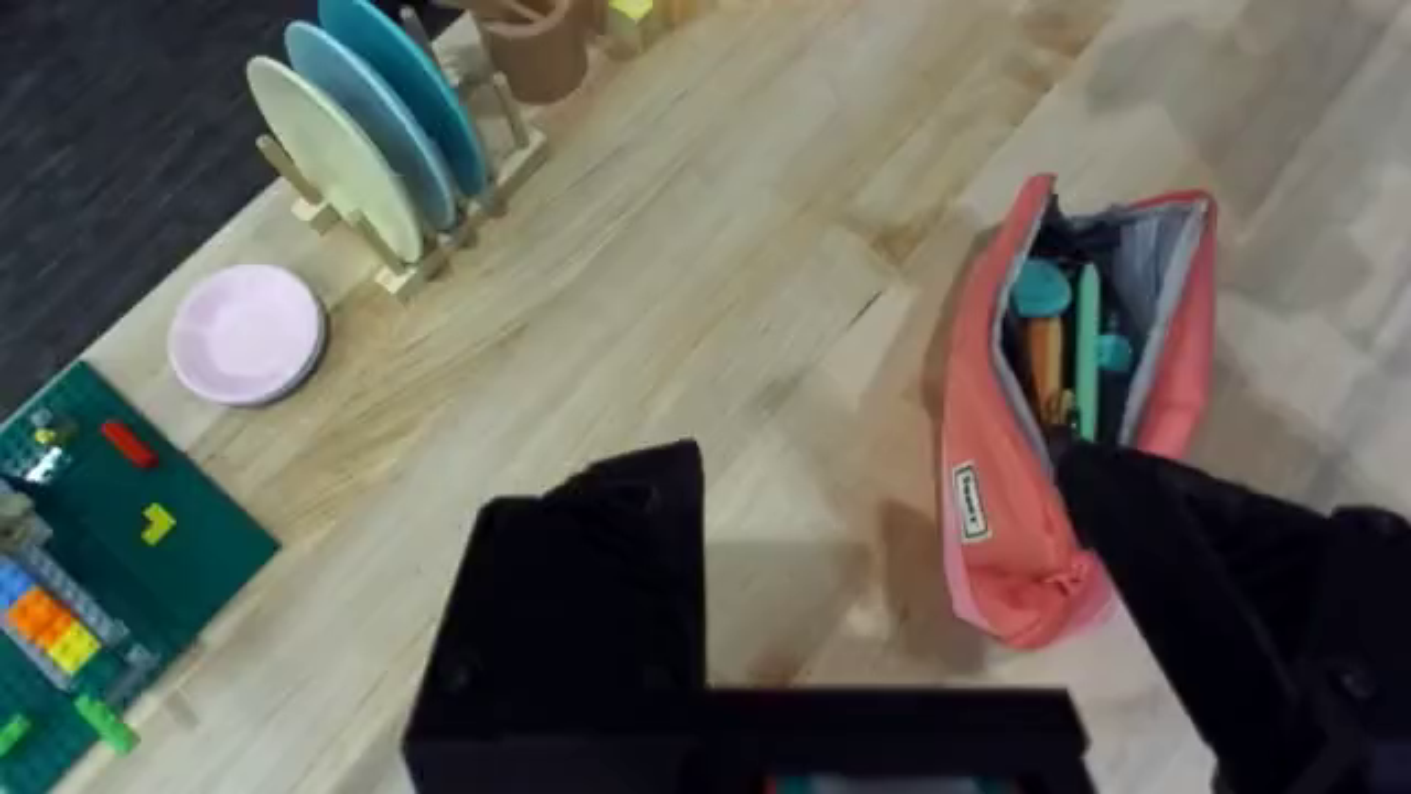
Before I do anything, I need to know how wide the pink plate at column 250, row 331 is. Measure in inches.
I'd estimate 3.3 inches.
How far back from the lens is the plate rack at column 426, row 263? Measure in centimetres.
Maybe 44.4 centimetres.
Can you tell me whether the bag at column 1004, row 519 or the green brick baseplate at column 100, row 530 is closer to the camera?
The bag, by the look of it.
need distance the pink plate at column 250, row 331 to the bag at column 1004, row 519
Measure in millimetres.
My estimate is 398 millimetres.
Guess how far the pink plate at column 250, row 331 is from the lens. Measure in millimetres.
437 millimetres or so.
